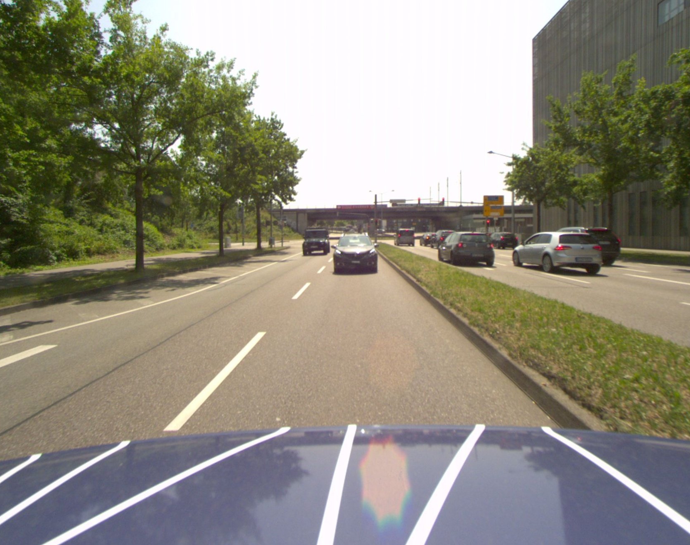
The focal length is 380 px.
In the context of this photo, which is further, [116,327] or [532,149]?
[532,149]

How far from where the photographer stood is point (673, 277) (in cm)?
1343

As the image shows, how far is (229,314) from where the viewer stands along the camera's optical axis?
325 inches

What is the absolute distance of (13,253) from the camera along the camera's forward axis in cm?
1665

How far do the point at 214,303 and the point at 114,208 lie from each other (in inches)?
1157

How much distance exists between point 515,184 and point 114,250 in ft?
103

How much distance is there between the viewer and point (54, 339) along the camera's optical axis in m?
6.69

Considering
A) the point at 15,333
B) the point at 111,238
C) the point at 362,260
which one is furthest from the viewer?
the point at 111,238

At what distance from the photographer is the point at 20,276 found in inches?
606

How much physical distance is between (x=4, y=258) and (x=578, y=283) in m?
21.8

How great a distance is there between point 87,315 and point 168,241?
2732cm

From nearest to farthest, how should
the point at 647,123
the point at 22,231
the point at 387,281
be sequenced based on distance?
1. the point at 387,281
2. the point at 647,123
3. the point at 22,231

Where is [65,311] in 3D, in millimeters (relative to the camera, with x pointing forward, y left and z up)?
(9198, 6600, -881)

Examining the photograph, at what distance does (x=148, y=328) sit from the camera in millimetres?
7289

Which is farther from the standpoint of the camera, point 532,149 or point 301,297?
point 532,149

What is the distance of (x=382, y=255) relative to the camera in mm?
22955

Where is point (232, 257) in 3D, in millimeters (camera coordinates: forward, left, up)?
(25153, 7379, 1046)

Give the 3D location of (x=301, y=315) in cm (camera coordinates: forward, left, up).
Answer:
(781, 87, -85)

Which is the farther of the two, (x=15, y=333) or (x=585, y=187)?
(x=585, y=187)

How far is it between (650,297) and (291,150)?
70.6 ft

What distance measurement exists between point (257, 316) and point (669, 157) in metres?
24.4

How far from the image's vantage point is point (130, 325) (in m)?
7.57

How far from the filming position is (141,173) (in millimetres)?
16115
